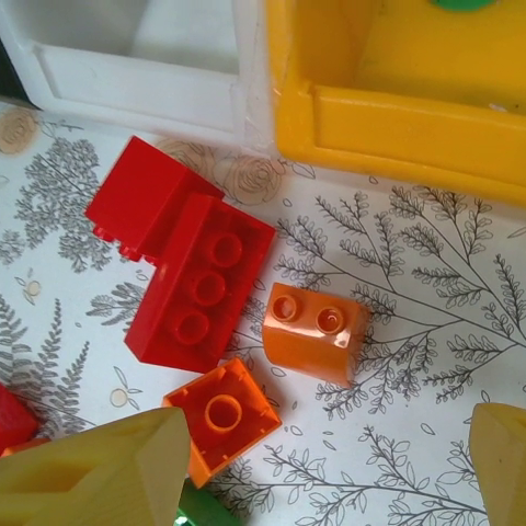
If you reflected this image in a mirror held along its side edge, would the reflection show the upturned orange lego seen at (225,416) to the left or right of the orange sloped lego seen at (312,330)?
Answer: right
If tape were laid horizontally from the left edge of the picture, which would it reach using less tape, the orange sloped lego seen at (312,330) or the upturned orange lego seen at (225,416)?
Answer: the upturned orange lego
